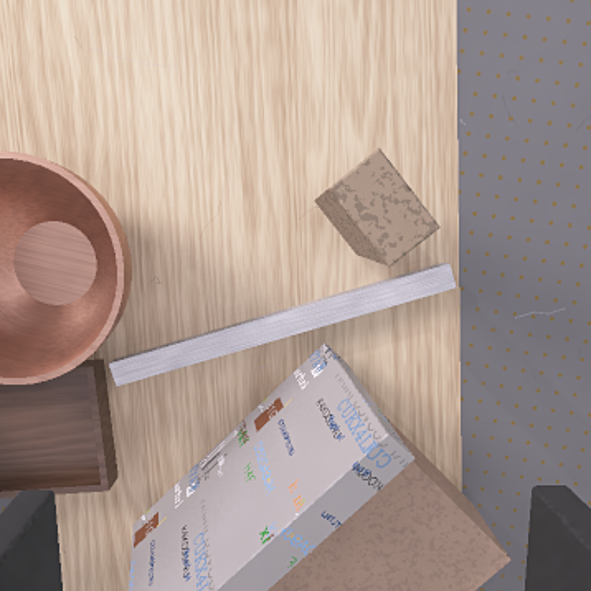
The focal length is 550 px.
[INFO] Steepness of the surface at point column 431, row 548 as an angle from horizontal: 0 deg
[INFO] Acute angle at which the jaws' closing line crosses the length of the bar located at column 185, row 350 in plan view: 16 deg
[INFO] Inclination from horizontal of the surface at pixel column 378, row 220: 0 deg
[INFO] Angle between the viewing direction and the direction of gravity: 7 deg
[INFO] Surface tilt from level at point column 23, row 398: 0 deg
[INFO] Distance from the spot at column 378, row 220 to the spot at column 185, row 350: 120 mm
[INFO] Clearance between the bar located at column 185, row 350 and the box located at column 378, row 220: 15 mm
